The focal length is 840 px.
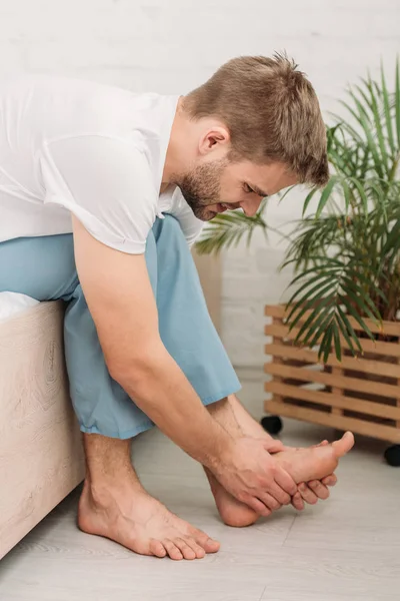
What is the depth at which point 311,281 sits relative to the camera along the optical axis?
6.26 feet

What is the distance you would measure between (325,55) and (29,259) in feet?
5.48

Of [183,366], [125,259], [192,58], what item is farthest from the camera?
[192,58]

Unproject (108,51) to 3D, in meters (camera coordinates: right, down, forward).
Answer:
(-0.31, -0.85, 2.87)

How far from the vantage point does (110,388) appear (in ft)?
4.85

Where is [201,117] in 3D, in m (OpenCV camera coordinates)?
(0.00, -0.31, 1.44)

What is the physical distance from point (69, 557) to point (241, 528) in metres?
0.33

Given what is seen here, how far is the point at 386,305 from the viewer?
6.66 feet

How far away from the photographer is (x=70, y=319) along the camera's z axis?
58.1 inches

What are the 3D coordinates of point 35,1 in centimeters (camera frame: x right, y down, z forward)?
(-56, -102, 288)

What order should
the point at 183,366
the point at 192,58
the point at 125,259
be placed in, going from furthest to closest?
the point at 192,58, the point at 183,366, the point at 125,259

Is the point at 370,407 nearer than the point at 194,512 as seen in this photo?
No

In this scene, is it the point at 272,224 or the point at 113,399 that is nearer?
the point at 113,399

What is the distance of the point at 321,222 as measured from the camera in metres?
2.01

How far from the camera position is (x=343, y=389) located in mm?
2051

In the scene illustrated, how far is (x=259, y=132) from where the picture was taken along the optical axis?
1408 millimetres

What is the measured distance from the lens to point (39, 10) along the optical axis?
288cm

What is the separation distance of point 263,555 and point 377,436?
62 centimetres

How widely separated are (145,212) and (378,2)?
1739 millimetres

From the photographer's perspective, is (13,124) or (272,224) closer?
(13,124)

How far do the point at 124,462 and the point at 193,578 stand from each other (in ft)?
0.86

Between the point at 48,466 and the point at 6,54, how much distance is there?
188cm

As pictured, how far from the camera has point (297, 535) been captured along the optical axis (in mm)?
1553
